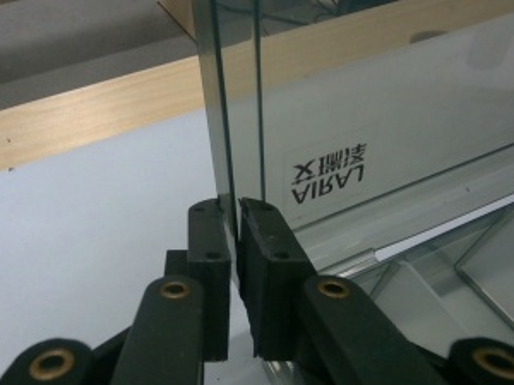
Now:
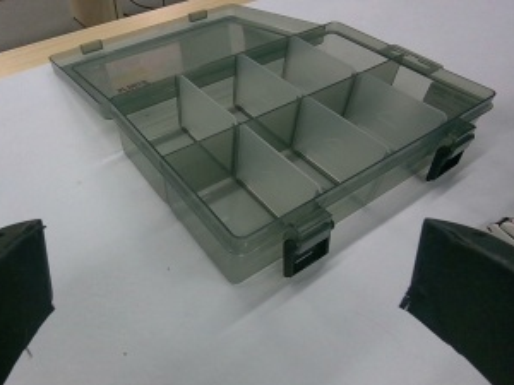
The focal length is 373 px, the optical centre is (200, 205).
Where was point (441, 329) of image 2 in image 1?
on the gripper
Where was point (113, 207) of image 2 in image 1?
out of view
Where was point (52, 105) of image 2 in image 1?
[139, 216]
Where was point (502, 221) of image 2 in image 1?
out of view
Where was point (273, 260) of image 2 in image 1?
out of view
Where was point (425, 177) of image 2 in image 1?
out of view
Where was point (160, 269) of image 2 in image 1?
out of view
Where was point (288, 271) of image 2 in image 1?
out of view
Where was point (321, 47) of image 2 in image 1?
out of view
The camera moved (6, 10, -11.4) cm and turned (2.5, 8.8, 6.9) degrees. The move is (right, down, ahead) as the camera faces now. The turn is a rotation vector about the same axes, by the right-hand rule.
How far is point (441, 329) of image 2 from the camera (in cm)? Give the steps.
In image 1: it moves with the camera, so can't triangulate
Depth ≈ 8.2 cm
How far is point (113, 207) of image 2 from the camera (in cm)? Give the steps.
In image 1: out of view, so can't triangulate
Depth ≈ 22.4 cm
